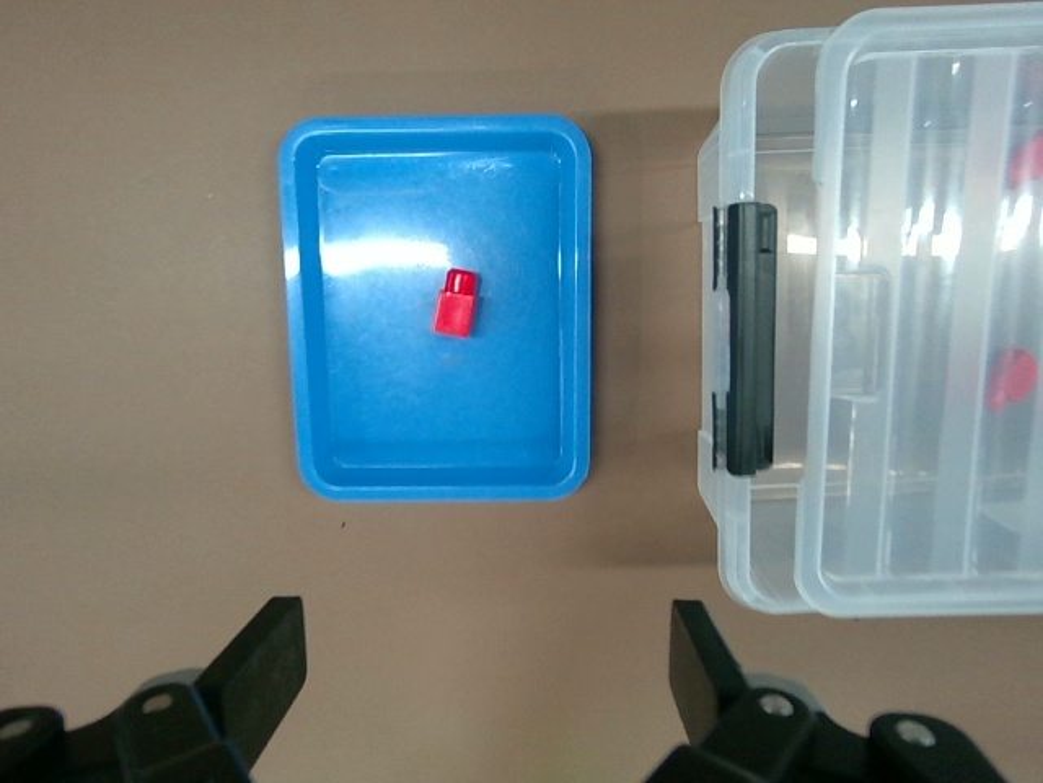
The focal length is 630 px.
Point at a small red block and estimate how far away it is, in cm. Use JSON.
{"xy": [458, 304], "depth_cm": 54.7}
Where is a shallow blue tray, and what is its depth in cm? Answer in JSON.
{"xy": [312, 327], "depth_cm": 56.5}
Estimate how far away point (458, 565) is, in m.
0.616
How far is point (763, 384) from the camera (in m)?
0.408
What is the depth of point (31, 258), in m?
0.565
